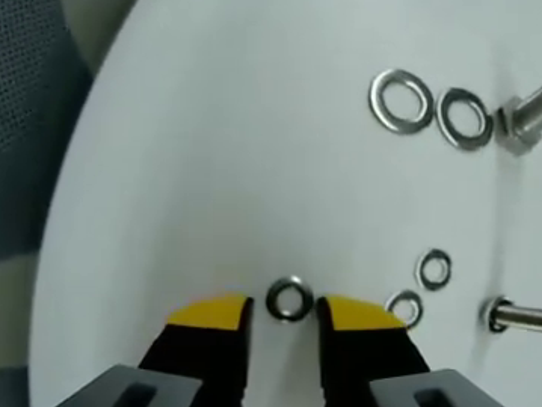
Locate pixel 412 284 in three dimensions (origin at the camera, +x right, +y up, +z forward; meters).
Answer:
(0.062, -0.037, 0.129)

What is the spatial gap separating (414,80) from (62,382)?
244 millimetres

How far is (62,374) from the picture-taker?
0.123m

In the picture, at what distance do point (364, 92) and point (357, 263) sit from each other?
0.266 feet

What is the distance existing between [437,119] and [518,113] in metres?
0.047

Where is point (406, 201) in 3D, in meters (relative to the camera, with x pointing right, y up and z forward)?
(0.061, 0.000, 0.135)

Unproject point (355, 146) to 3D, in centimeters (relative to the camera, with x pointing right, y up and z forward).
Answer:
(3.9, 2.5, 14.1)

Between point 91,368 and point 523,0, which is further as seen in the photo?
point 523,0

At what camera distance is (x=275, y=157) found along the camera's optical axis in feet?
0.461

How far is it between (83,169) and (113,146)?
21mm

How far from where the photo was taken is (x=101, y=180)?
141 millimetres

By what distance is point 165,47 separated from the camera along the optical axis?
0.154 meters

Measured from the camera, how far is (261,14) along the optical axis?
0.511 ft

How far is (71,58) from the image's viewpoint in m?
0.151

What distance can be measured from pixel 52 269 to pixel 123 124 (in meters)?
0.084

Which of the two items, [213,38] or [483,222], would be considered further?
[213,38]

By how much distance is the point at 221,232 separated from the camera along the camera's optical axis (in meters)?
0.135

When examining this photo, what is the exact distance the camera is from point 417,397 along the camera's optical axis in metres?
0.057

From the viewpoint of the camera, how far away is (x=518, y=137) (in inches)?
5.05
